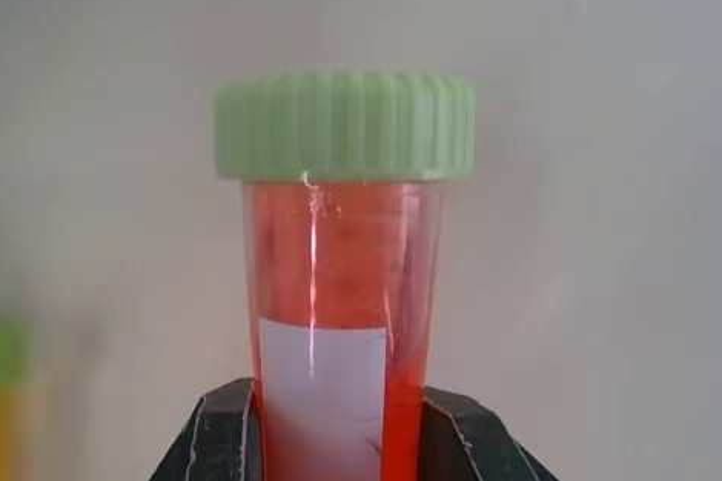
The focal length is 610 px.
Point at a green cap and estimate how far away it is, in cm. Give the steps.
Pixel: (324, 126)
Opposite edges: (344, 72), (344, 180)
Size in the image = 180 - 72 = 108 px
Actual size: about 1.2 cm
Depth = focal length * actual size / size in the image = 610 * 1.2 / 108 = 6.8 cm
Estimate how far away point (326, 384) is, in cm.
7.8
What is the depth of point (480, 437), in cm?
7.6
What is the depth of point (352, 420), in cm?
7.9
